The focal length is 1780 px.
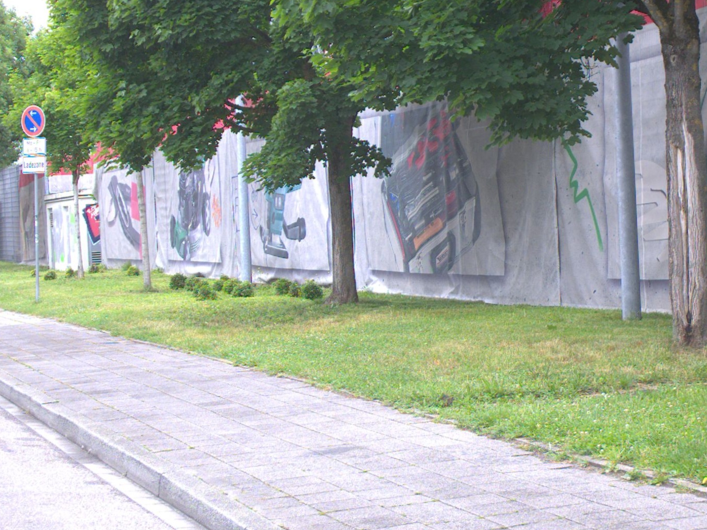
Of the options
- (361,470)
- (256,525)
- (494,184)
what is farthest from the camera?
(494,184)

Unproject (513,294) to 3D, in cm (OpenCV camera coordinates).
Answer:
(224, 41, 2480)

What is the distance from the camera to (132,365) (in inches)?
755

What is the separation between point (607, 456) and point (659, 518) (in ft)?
5.57

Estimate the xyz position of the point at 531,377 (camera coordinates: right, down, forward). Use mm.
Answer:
(1414, 889, 14102)

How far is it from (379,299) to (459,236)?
1809mm

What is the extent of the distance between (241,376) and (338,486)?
6999 millimetres

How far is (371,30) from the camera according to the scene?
612 inches

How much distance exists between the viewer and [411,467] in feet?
34.9

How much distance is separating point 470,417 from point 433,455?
149cm

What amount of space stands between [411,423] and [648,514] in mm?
4234

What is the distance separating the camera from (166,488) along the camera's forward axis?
35.6ft

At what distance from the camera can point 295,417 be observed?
535 inches

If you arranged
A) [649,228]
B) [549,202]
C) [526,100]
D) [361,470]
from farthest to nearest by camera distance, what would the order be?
[549,202] > [649,228] > [526,100] > [361,470]

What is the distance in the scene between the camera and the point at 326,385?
50.2ft

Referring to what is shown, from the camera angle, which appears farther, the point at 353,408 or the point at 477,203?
the point at 477,203

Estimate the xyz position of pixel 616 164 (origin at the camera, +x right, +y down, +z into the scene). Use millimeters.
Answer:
(3199, -1213, 21650)

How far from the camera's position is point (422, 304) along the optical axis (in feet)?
81.9

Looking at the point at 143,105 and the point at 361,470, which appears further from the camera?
the point at 143,105

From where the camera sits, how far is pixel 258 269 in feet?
114

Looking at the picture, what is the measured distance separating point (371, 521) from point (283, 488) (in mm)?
1229

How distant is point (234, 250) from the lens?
132ft
